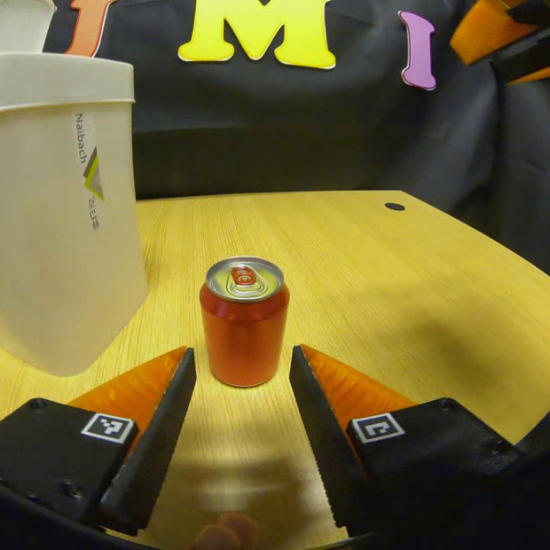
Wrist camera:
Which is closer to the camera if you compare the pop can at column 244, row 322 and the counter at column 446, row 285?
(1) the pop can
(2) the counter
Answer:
(1)
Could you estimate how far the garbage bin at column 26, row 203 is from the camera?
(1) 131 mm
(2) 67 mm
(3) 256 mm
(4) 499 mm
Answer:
(1)
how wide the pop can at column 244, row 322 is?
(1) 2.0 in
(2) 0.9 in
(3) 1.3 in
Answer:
(1)
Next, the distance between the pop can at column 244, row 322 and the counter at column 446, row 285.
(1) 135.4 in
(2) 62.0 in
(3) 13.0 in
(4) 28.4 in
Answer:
(3)
